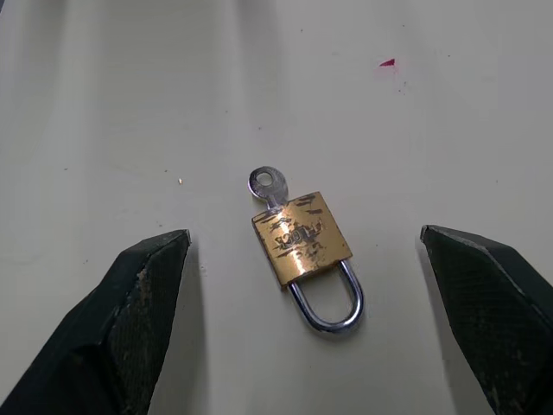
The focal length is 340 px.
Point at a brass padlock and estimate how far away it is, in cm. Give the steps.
Position in the image: (300, 237)
Endpoints: (268, 167), (345, 331)
Size in pixels = sqrt((345 - 268)^2 + (331 - 167)^2) = 181 px
True size: about 5.7 cm
Distance = focal length * true size / size in pixels = 340 * 5.7 / 181 = 10.7 cm
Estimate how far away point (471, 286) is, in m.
0.077
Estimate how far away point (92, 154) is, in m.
0.124
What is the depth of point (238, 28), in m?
0.151
